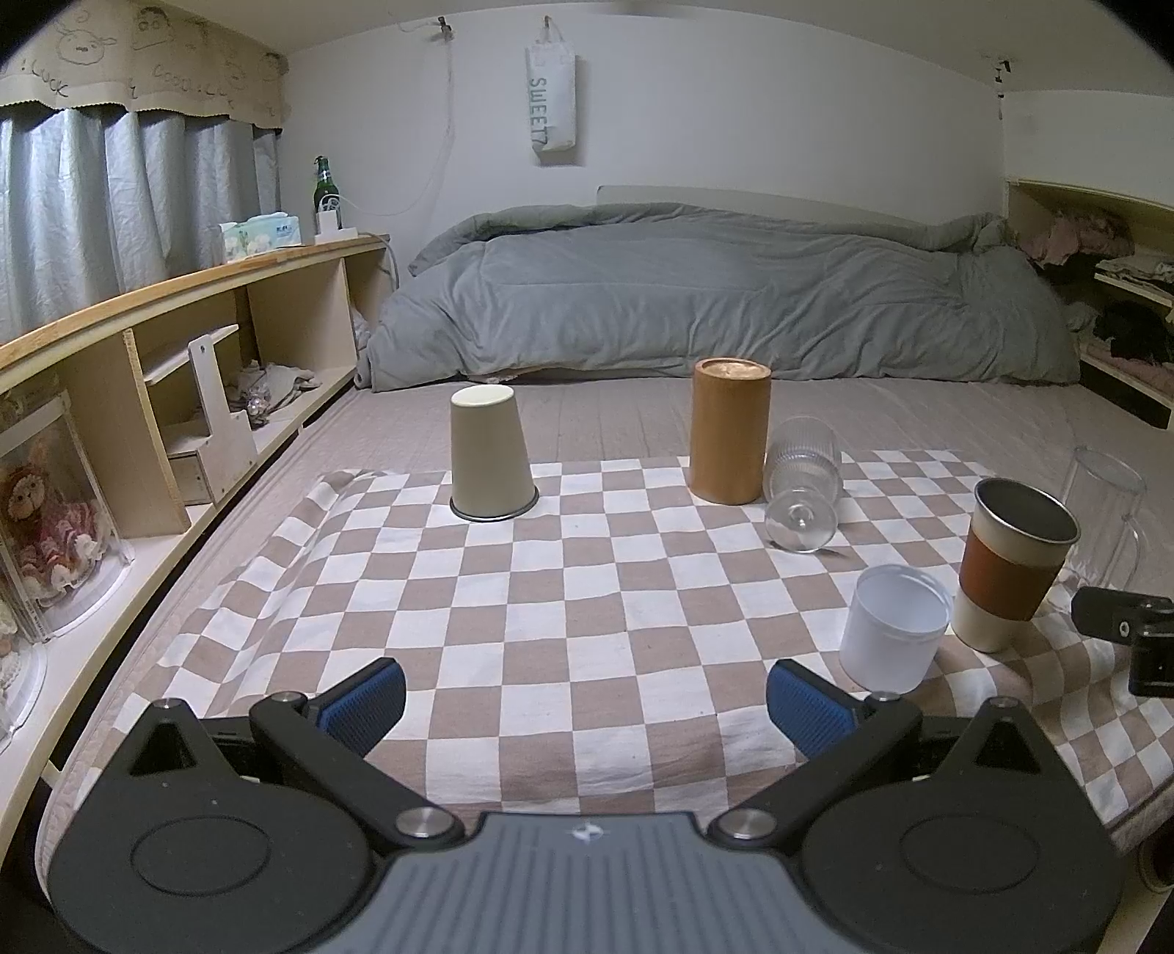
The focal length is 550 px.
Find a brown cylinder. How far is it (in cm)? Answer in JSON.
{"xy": [731, 389], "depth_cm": 43.8}
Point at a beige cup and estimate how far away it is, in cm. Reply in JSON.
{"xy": [1021, 538], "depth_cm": 25.3}
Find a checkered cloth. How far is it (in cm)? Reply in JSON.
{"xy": [588, 647], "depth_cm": 34.7}
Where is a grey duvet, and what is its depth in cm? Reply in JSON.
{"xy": [621, 289], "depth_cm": 105.2}
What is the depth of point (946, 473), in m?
0.527
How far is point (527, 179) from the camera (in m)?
1.206
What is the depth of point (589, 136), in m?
1.148
